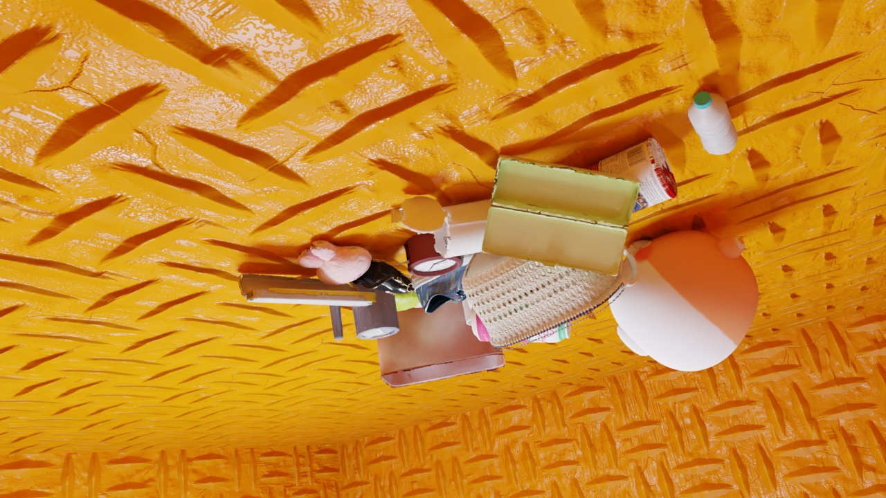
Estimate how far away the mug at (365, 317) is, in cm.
116.7
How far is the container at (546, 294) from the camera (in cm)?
96.6
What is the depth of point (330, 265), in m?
0.984
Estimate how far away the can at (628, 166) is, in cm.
87.4
